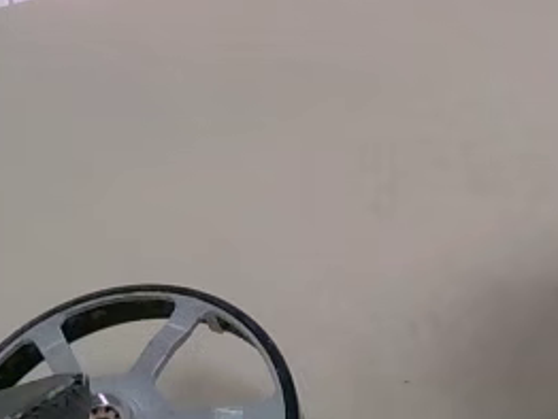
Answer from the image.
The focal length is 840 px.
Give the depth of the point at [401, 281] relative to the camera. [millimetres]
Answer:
260 millimetres
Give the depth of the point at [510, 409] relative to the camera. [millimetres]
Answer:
206 millimetres
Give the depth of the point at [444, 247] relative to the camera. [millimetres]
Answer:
275 millimetres
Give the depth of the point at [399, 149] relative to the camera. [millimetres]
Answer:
344 millimetres
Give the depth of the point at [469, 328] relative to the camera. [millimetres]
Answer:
236 millimetres
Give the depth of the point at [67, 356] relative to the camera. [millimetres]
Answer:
203 millimetres
